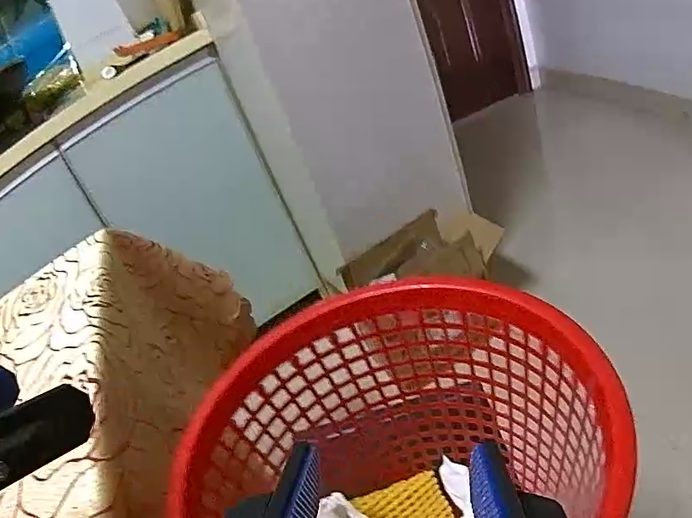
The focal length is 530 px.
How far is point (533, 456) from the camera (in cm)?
30.6
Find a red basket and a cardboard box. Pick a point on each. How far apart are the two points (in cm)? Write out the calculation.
Red basket: at (392, 375), depth ≈ 31.3 cm
Cardboard box: at (453, 241), depth ≈ 104.3 cm
Gap across the image ≈ 23.8 cm
Depth gap = 104.3 − 31.3 = 73.0 cm
Straight-line distance = √(gap across the image² + depth gap²) = √(23.8² + 73.0²) = 76.8 cm
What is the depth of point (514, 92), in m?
2.13
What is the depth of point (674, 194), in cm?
132.6
